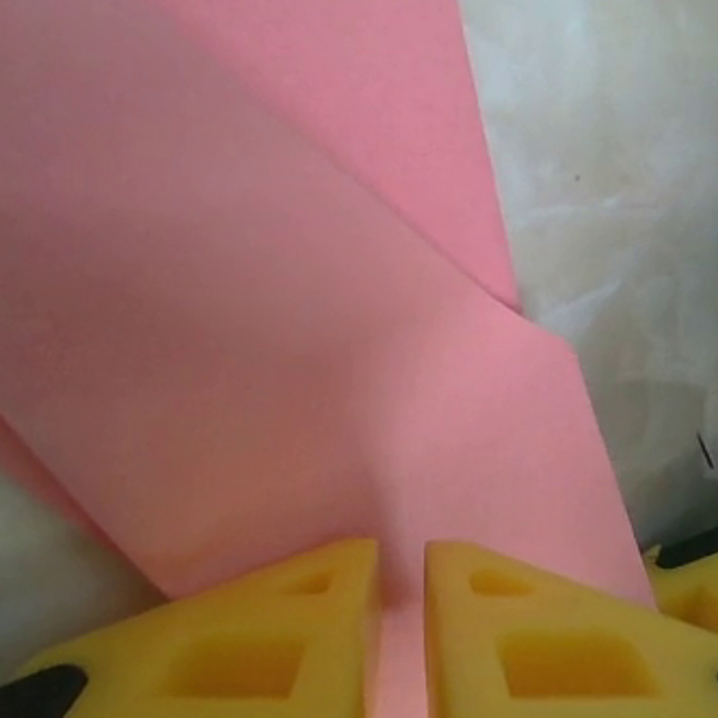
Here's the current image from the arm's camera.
left or right the pink paper sheet at (x=251, y=370) ... left
Gripper-view vertical move to the pink paper sheet at (x=251, y=370) ... up
